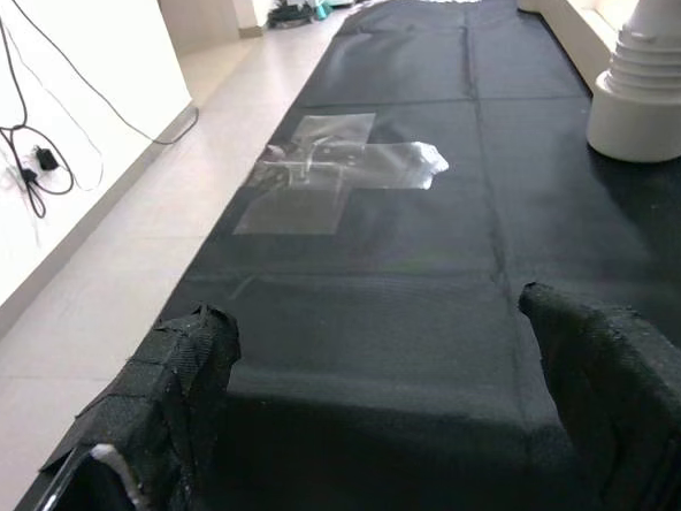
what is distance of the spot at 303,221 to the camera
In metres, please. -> 0.262 m
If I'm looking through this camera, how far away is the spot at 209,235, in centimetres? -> 26.3 cm
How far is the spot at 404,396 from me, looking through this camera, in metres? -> 0.171 m
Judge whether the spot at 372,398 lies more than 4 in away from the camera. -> yes
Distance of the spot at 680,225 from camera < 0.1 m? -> no
